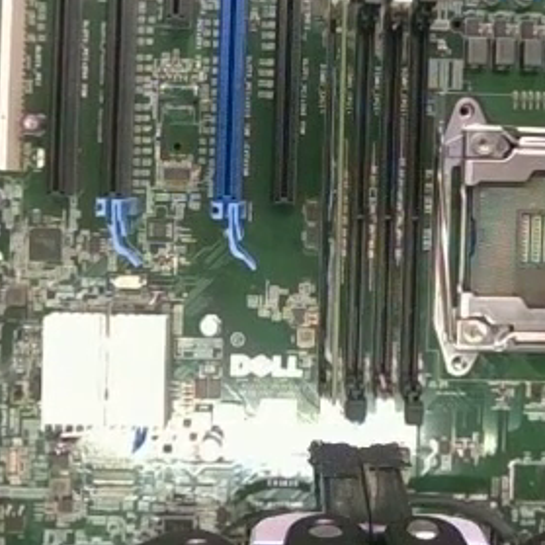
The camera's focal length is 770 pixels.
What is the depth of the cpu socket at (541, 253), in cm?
29.2
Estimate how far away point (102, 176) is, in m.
0.288
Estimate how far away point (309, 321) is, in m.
0.293
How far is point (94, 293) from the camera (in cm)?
29.0
